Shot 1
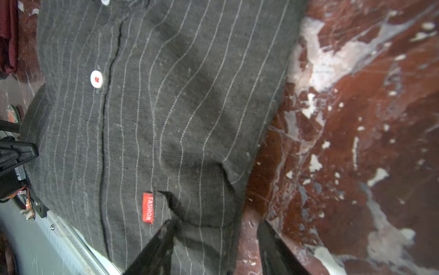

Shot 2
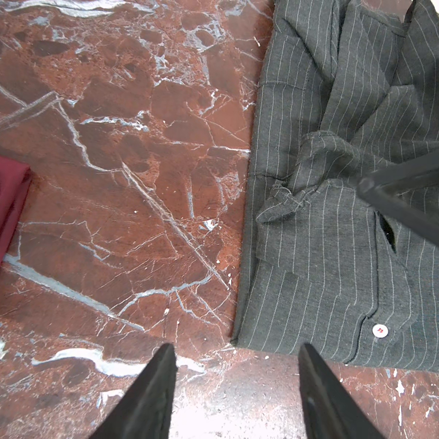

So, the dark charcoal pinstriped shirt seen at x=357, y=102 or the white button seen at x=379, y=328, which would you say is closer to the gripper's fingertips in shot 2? The white button
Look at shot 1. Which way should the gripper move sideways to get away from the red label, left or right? Right
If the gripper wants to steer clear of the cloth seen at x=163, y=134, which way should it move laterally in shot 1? Right
